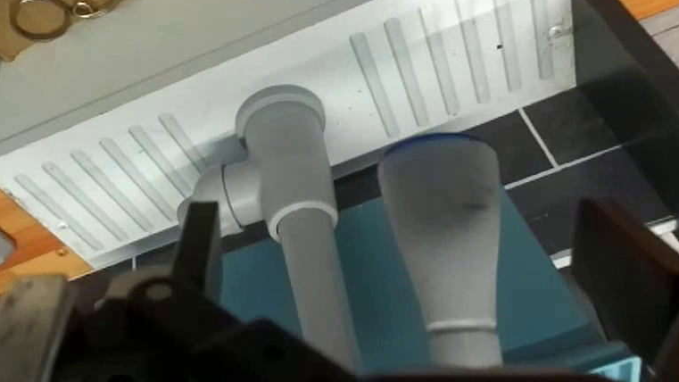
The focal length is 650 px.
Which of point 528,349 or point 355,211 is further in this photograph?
point 355,211

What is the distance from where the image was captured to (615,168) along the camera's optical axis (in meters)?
0.348

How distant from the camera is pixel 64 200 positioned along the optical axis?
37.7cm

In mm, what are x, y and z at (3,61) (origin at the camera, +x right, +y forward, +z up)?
(-217, 403, 84)

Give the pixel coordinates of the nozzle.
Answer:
(442, 235)

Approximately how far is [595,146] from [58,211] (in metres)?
0.307

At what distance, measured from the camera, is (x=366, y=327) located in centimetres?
31.3

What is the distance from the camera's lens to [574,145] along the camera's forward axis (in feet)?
1.199

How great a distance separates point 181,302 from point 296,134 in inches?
9.42

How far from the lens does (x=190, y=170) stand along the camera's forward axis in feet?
1.252

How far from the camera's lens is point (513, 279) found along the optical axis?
0.319 m

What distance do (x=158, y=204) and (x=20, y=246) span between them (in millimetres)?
94

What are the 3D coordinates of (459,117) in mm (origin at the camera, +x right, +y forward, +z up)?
(70, 393, 44)

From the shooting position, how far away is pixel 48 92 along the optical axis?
1.201ft

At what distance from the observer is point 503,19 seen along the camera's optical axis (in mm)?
346

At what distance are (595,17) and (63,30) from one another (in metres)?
0.308

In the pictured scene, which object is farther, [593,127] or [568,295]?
[593,127]

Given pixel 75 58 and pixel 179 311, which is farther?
pixel 75 58
